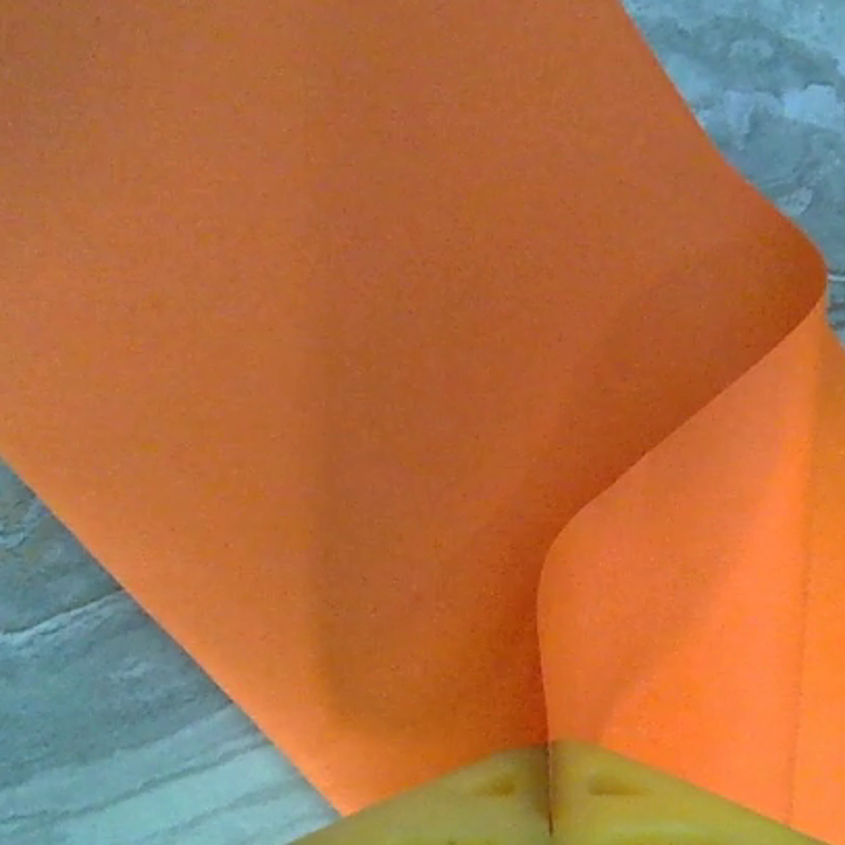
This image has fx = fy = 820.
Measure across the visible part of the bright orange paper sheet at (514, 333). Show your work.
Actual size ≈ 9.6 cm
Edge pixels: (188, 646), (710, 147)
Size in the image = √((710 − 188)² + (646 − 147)²) = 722 px
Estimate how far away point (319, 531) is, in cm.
9.5
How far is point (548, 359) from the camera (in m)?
0.107
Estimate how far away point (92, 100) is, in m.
0.086
